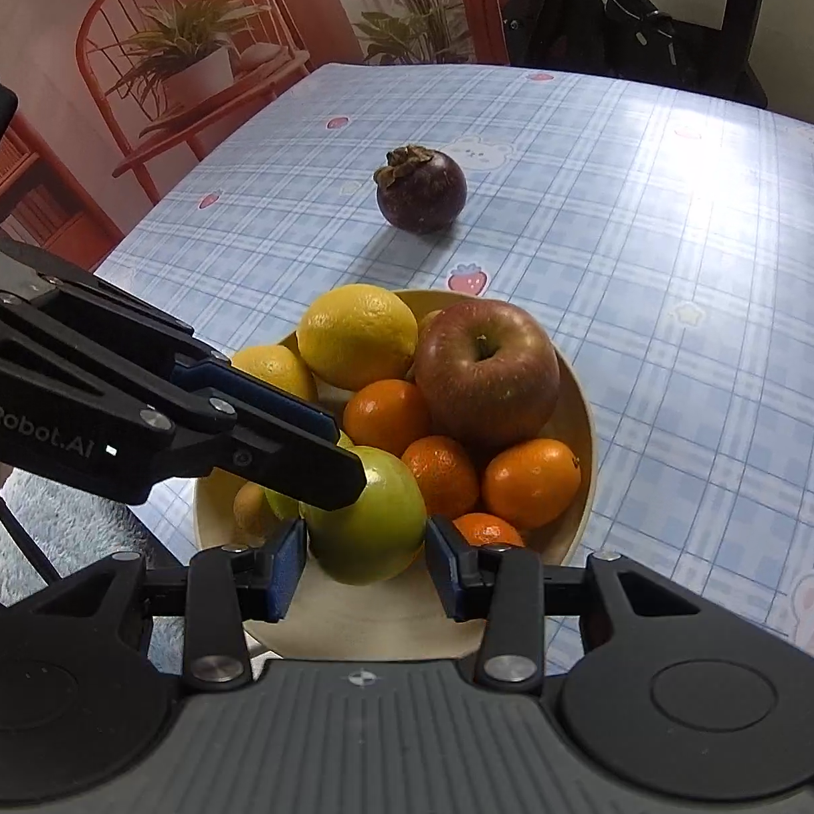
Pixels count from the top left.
<question>If a waterline drawn on the image rose steadily from its bottom edge, which of the red apple or the green fruit at (367, 541) would it reach last?
[a] the green fruit [b] the red apple</question>
<answer>b</answer>
<question>Suppose the image is mirrored top-to-bottom; is the green fruit at (367, 541) then positioned higher in it than the red apple?
[a] no [b] yes</question>
<answer>b</answer>
